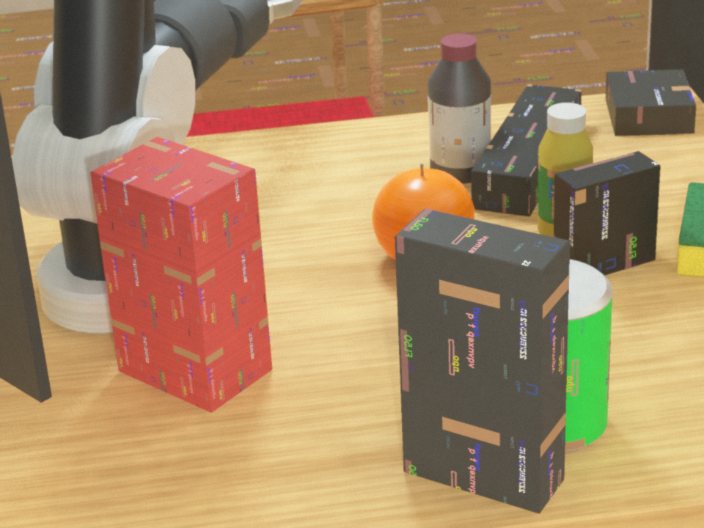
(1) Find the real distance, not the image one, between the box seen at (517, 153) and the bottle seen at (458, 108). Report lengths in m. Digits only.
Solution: 0.062
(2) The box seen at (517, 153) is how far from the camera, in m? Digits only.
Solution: 1.360
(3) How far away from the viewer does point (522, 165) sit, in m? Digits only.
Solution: 1.341
